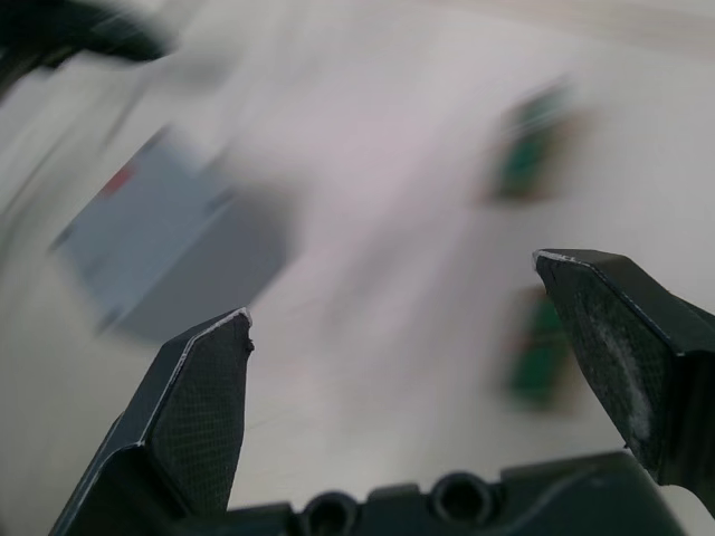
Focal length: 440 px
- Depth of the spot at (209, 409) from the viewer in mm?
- Estimated at 78 mm.
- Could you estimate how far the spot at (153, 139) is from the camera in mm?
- Depth: 210 mm.
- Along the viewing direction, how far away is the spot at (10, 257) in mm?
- Its depth is about 244 mm.
